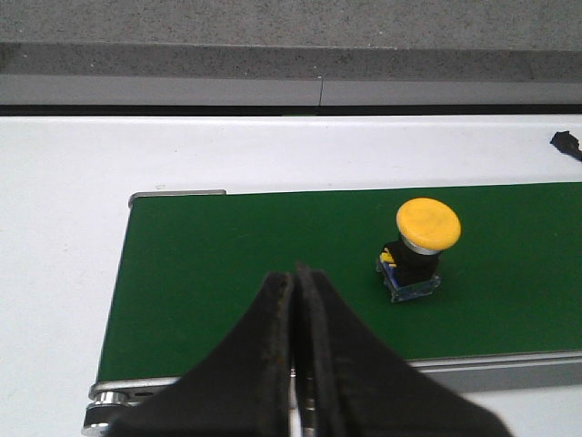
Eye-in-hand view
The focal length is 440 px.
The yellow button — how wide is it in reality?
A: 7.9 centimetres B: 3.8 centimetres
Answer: B
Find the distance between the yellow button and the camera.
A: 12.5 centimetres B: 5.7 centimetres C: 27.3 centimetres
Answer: C
